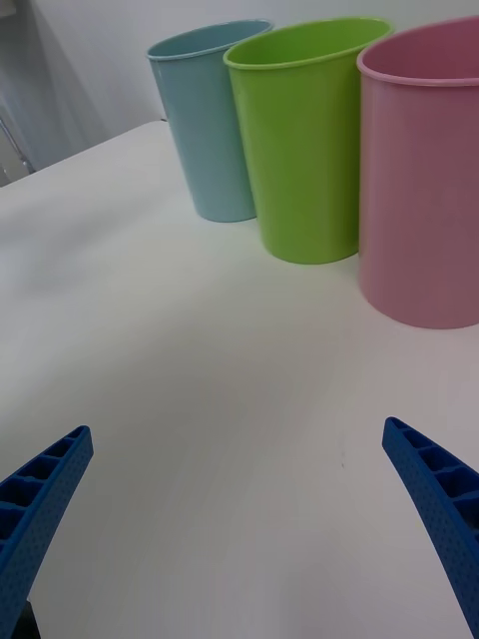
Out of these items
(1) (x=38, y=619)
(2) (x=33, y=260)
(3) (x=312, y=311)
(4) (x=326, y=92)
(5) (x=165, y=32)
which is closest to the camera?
(1) (x=38, y=619)

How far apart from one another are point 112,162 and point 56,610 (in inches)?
32.44

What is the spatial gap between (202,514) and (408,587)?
5.85 inches

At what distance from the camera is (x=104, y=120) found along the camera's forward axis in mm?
1257

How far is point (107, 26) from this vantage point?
93.0 centimetres

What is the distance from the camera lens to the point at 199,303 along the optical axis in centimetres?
47.7

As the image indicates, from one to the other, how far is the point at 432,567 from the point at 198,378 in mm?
243

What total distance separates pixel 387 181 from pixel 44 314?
1.446 feet

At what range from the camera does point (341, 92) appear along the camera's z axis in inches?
13.64

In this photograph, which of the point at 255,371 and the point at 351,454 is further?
the point at 255,371

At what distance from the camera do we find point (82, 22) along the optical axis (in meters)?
1.012

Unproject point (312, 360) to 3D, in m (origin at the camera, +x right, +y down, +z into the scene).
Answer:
(0.076, 0.038, 0.387)

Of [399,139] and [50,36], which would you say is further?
[50,36]

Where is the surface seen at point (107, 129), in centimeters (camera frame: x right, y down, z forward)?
(-42.1, -63.5, 127.8)

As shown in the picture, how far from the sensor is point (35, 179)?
879mm

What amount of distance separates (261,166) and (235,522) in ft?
1.142

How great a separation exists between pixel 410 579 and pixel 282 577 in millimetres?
82

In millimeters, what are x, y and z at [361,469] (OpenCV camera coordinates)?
(99, 115, 305)

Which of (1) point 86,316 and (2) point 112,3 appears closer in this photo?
(1) point 86,316

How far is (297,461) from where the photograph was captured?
31.8 cm

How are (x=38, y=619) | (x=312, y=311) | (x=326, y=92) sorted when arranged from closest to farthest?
(x=38, y=619) → (x=326, y=92) → (x=312, y=311)

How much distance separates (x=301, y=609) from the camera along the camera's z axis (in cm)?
24.9

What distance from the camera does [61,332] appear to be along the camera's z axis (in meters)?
0.486
